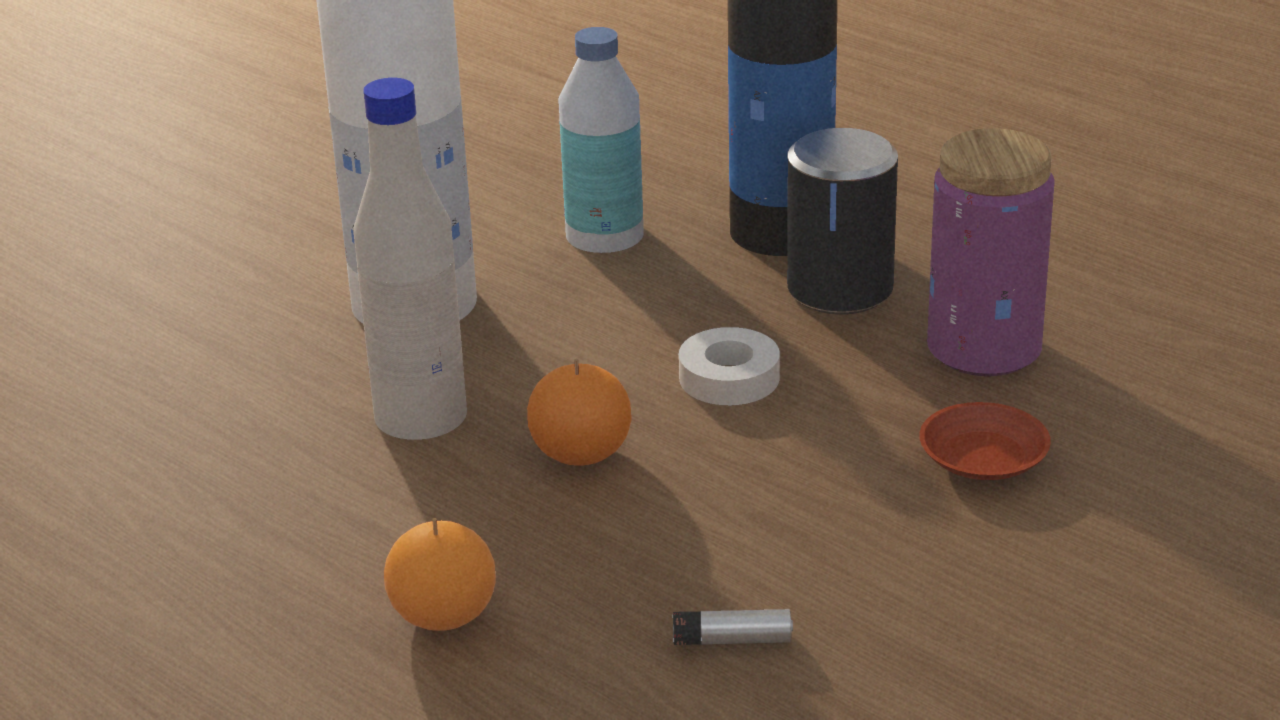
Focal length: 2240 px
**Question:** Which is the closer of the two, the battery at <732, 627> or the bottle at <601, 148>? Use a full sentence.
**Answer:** Weighing the battery at <732, 627> against the bottle at <601, 148> for camera distance, the nearer is the battery.

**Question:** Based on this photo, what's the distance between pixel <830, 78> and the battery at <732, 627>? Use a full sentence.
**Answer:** The straight-line distance between pixel <830, 78> and the battery at <732, 627> is 1.6 ft.

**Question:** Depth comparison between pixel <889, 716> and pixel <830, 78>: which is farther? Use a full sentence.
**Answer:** Looking at pixel <889, 716> and pixel <830, 78>, the one further back is pixel <830, 78>.

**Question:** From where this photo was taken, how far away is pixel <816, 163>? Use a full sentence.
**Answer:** The z-distance from the camera to pixel <816, 163> is 4.9 ft.

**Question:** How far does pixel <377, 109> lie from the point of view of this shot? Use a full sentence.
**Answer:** Relative to the camera, pixel <377, 109> sits at a depth of 4.3 ft.

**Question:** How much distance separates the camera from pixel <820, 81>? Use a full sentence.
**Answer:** Pixel <820, 81> has a depth from the camera of 5.1 ft.

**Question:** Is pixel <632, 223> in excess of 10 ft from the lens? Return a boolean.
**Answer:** false

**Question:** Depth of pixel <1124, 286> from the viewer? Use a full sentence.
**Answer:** The distance between the lens and pixel <1124, 286> is 5.1 ft.

